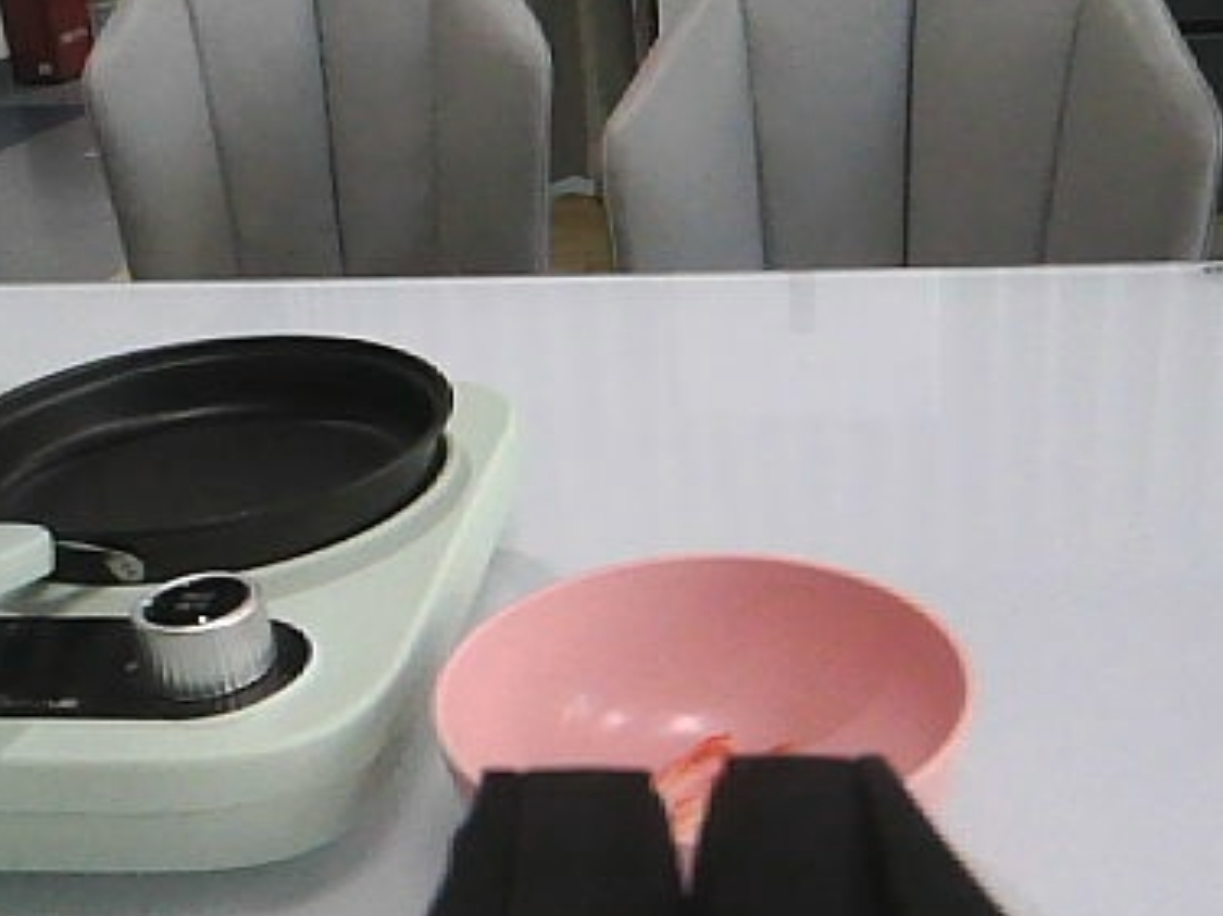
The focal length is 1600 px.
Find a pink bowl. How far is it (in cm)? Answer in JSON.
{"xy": [634, 663], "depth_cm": 44.3}
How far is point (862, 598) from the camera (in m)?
0.437
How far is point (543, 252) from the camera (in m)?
1.760
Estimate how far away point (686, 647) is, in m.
0.448
